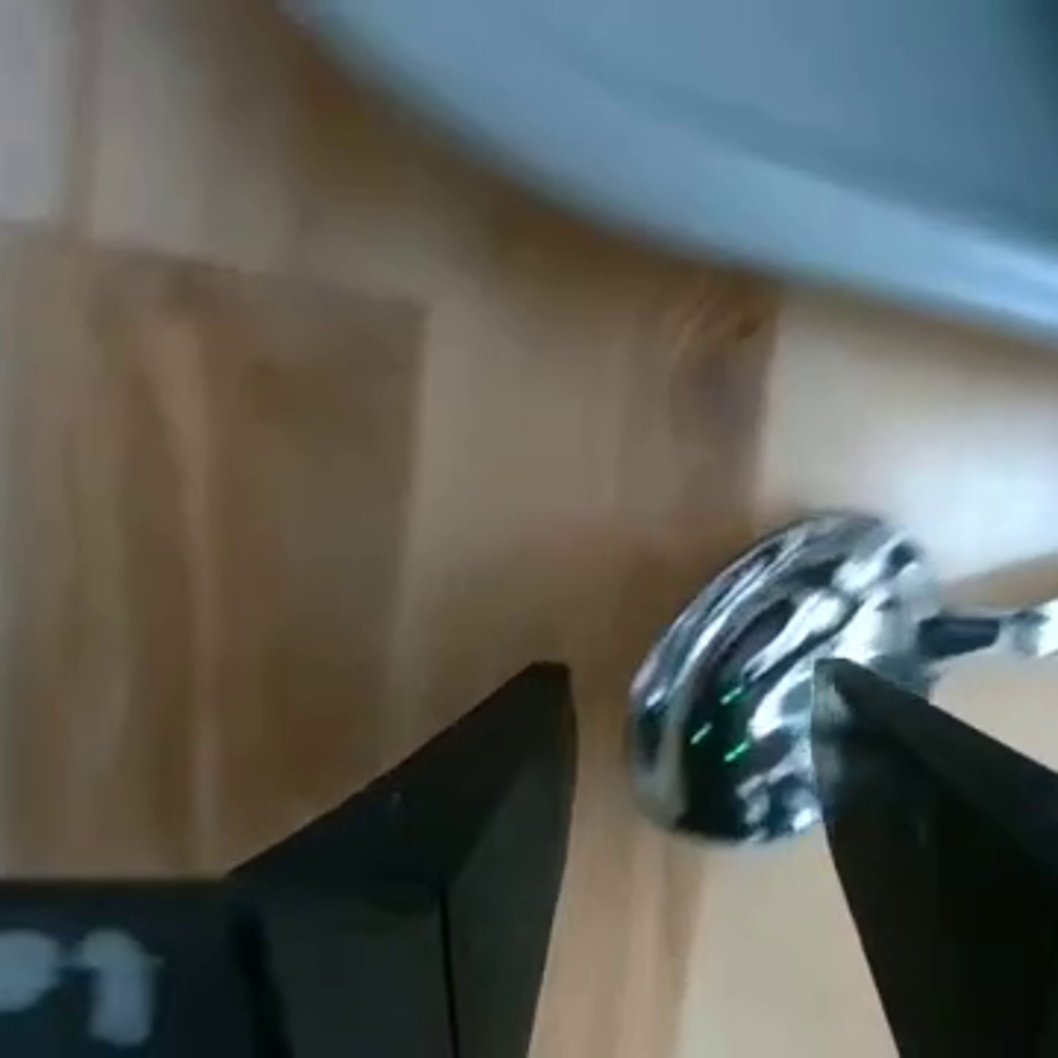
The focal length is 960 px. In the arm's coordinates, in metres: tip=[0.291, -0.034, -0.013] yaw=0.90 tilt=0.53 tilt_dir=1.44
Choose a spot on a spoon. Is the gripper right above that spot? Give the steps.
Spoon: pixel (792, 674)
Spot straight below the gripper: (694, 705)
Offset right in the picture ≈ 0.006 m
Offset up in the picture ≈ 0.005 m
Picture right, in the arm's axes = (cos(yaw), sin(yaw)) = (cos(0.90), sin(0.90)) = (0.622, 0.783)
Picture up, in the arm's axes = (-sin(yaw), cos(yaw)) = (-0.783, 0.622)
Move = offset right × picture right + offset up × picture up = 0.006 × (0.622, 0.783) + 0.005 × (-0.783, 0.622) = (0.000, 0.008) m
Target = tip + move = (0.291, -0.034) + (0.000, 0.008) = (0.291, -0.026) m
Length of the move = √(0.000² + 0.008²) = 0.008 m
Lined up (within 0.02 m)? 0.008 < 0.02, so yes
